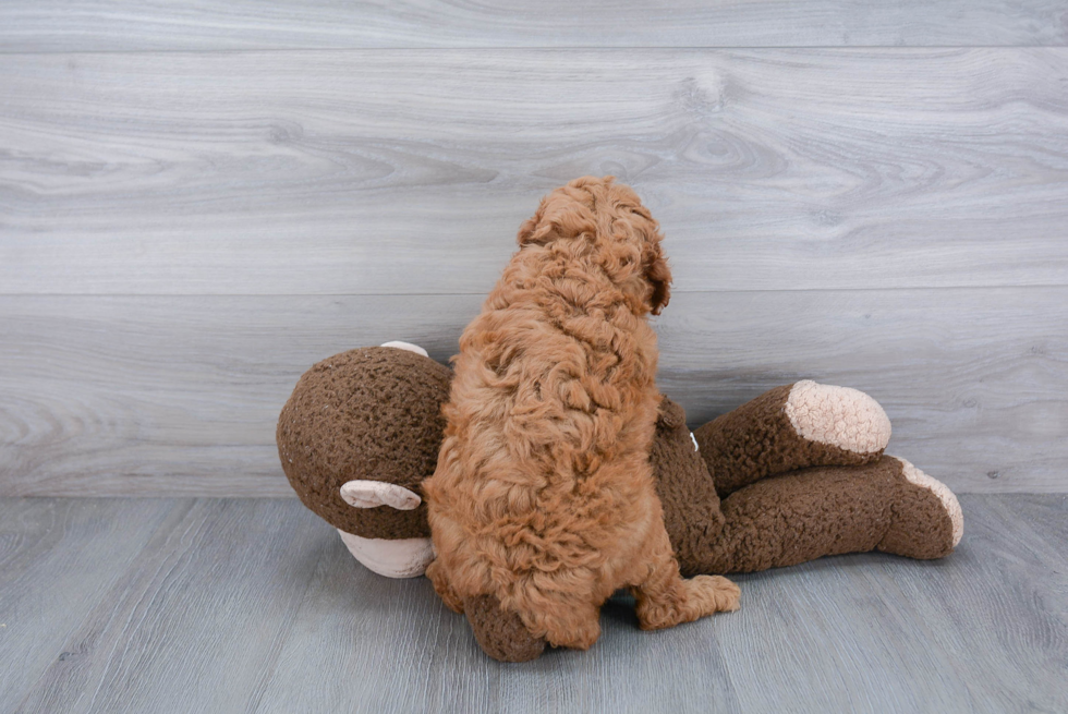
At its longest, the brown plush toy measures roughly 450 mm.
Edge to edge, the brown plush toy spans 186 mm.
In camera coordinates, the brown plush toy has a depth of 610 mm.
